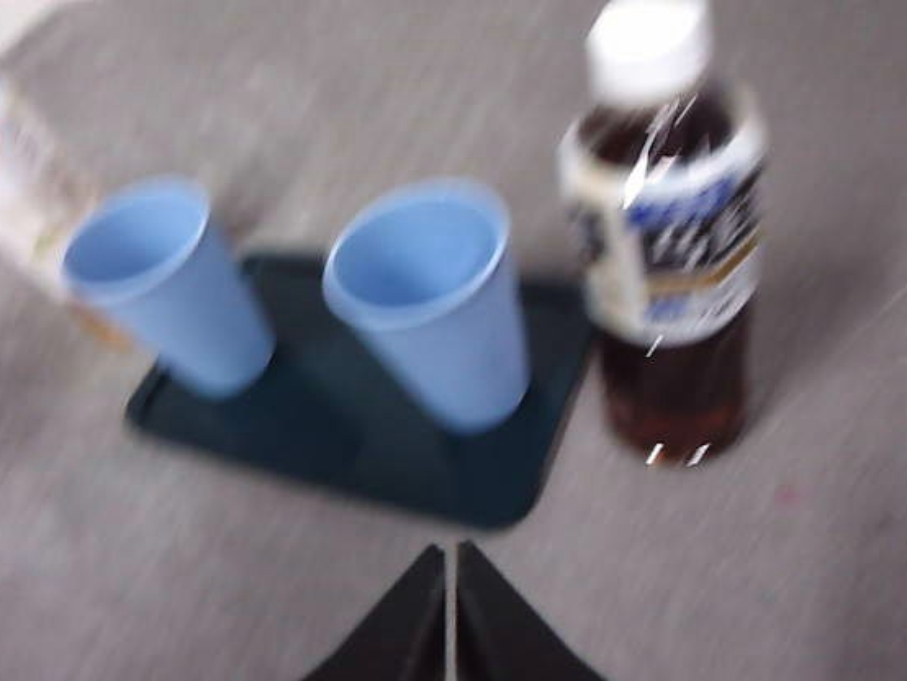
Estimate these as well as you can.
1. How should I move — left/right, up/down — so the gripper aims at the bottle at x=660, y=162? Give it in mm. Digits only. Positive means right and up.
(+62, +56)
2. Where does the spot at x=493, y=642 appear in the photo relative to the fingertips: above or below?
below
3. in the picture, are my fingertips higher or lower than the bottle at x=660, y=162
lower
